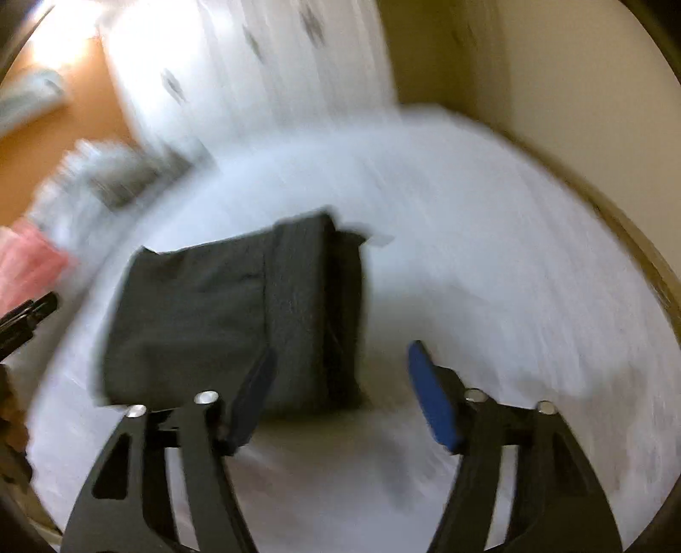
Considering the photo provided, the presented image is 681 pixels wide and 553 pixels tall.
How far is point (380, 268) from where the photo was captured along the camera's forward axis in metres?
0.312

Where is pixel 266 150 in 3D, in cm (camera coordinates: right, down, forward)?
(-28.6, -49.8, 92.1)

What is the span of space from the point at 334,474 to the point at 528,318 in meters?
0.231

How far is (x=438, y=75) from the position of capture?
8.580 feet

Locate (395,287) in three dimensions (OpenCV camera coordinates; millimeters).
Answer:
(62, 12, 284)

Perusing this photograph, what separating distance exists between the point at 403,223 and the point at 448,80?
3.704m

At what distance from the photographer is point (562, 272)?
0.778 ft

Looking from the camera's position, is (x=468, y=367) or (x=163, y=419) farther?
(x=468, y=367)

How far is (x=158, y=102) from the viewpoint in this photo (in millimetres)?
1438

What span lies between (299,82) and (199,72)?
82.3cm

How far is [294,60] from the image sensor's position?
1.337m

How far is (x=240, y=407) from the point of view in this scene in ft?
0.238

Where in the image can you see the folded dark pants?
[233, 314]

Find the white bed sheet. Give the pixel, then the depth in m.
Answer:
(490, 263), 0.276 m

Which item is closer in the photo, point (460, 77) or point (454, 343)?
point (454, 343)

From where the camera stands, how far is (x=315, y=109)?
162.1cm

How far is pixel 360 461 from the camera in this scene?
6.43 inches

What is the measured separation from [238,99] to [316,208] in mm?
1778

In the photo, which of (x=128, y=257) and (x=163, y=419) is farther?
(x=128, y=257)
